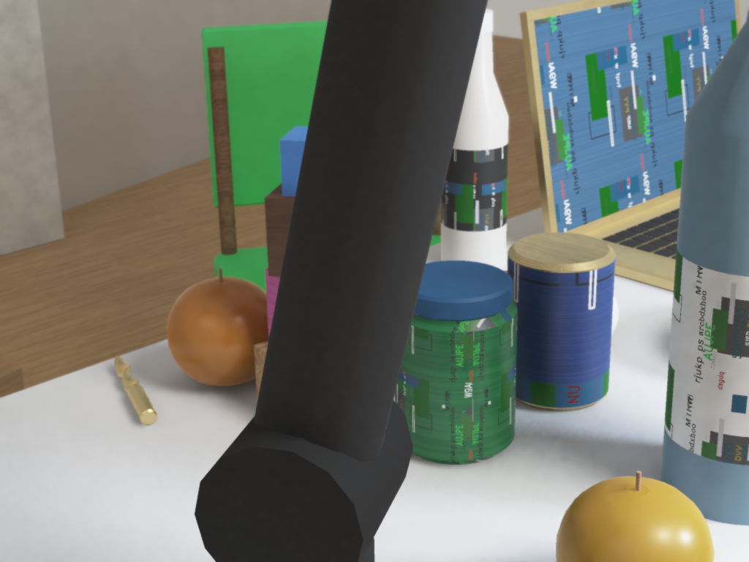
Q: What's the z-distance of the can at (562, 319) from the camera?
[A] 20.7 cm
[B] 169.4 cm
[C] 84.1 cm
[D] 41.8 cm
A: C
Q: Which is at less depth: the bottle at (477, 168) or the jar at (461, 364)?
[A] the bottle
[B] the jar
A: B
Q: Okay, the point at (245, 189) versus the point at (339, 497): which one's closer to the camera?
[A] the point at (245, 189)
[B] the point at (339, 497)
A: B
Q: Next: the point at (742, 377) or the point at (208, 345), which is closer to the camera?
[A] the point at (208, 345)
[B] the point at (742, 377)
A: B
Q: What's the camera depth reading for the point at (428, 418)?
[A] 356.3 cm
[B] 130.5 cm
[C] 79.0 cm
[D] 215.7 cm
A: C
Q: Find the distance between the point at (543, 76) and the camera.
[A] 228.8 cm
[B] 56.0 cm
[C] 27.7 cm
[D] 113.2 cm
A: D
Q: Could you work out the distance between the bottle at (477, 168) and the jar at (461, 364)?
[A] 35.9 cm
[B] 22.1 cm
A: A
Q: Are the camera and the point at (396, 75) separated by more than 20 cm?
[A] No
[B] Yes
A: B
